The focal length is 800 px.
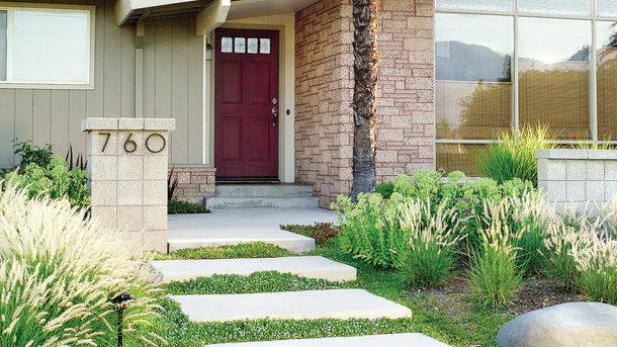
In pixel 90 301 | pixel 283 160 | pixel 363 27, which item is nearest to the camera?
pixel 90 301

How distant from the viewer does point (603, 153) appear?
25.1 ft

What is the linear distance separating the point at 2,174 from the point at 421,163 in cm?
541

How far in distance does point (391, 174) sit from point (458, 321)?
568cm

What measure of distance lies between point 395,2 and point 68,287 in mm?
7656

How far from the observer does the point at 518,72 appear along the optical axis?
11296 mm

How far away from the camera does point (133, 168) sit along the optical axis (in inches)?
278

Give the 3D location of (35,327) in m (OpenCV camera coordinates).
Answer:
(-1.30, 0.73, 3.85)

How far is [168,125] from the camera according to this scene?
701 cm

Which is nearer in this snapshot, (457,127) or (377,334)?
(377,334)

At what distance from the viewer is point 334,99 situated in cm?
1081

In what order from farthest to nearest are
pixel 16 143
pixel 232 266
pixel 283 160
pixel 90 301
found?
1. pixel 283 160
2. pixel 16 143
3. pixel 232 266
4. pixel 90 301

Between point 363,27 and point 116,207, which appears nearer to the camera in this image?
point 116,207

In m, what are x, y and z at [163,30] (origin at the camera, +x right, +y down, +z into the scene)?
(-1.98, -1.95, 11.01)

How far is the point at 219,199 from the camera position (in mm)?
11024

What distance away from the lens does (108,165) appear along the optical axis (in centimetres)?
699

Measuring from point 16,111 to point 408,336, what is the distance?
755 centimetres

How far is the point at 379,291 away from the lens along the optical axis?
606 centimetres

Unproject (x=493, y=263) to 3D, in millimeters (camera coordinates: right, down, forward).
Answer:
(1297, 632, 5562)

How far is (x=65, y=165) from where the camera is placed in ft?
26.9

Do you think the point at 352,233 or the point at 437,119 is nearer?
the point at 352,233

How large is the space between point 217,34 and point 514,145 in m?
5.50

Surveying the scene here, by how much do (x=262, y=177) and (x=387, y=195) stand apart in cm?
462
